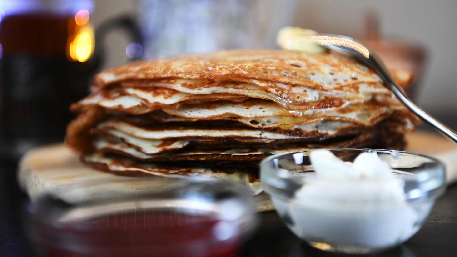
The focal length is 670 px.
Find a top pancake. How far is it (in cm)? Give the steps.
Location: (255, 70)
Edges: (97, 75), (410, 75)
Size in the image = 410 - 97 = 313 px
Physical size ≈ 18.0 cm
Depth = focal length * physical size / size in the image = 670 * 18.0 / 313 = 38.5 cm
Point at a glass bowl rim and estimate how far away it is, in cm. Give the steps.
Location: (422, 182)
Edges: (261, 174), (444, 177)
Size in the image = sqrt((444 - 261)^2 + (177 - 174)^2) = 183 px
Physical size ≈ 8.6 cm
Depth = focal length * physical size / size in the image = 670 * 8.6 / 183 = 31.5 cm
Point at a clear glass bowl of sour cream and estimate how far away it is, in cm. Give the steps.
Location: (354, 195)
Edges: (263, 189), (441, 194)
Size in the image = sqrt((441 - 263)^2 + (194 - 189)^2) = 178 px
Physical size ≈ 8.2 cm
Depth = focal length * physical size / size in the image = 670 * 8.2 / 178 = 30.9 cm
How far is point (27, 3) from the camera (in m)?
0.543
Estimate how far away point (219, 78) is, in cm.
36.8
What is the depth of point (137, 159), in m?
0.410
